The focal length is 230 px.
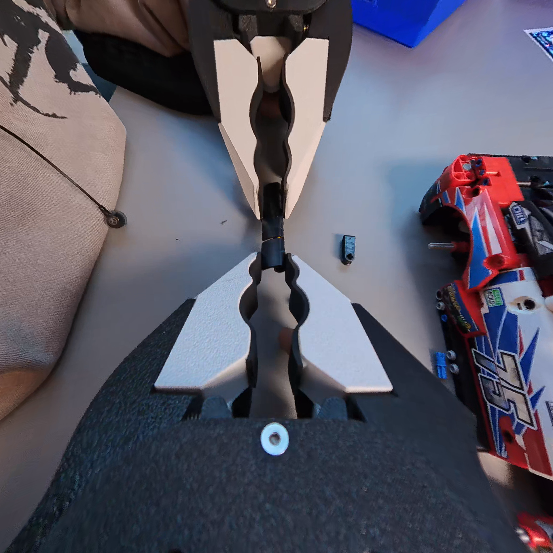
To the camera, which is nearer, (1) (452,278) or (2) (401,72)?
(1) (452,278)

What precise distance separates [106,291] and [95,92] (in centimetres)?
16.1

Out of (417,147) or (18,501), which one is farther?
(417,147)

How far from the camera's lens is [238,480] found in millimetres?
44

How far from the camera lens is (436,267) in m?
0.17

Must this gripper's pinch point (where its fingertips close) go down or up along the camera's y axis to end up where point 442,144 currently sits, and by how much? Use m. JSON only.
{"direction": "up", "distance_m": 0.110}

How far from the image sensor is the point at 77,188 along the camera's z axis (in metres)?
0.17

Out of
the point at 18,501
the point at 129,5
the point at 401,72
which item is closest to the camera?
the point at 18,501

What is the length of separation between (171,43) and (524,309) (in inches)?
13.76

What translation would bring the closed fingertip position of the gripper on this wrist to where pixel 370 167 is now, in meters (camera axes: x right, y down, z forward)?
(0.085, -0.083, 0.056)

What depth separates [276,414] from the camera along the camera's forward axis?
0.458 feet

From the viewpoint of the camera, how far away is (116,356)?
149mm

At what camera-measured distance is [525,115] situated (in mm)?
234

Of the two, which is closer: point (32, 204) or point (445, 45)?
point (32, 204)

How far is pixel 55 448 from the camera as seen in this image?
0.13 meters

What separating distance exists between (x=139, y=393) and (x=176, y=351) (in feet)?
0.05

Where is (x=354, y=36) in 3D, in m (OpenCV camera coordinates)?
(0.094, -0.289, 0.279)

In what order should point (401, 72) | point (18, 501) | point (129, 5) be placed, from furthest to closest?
point (401, 72)
point (129, 5)
point (18, 501)

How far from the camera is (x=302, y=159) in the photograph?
15.1 cm

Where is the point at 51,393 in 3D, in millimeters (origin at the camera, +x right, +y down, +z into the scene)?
(-136, 71, 141)

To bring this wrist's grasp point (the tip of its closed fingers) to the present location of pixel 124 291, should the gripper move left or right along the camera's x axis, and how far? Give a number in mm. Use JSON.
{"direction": "left", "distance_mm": 108}

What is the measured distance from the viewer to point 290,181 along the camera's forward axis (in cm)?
15.5

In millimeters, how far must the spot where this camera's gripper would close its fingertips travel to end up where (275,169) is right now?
96

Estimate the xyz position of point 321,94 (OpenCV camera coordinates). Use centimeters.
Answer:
(2.8, -11.1, 14.1)

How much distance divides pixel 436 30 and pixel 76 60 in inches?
15.46

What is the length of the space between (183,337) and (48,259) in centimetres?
13.5

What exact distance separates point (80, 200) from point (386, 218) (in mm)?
231
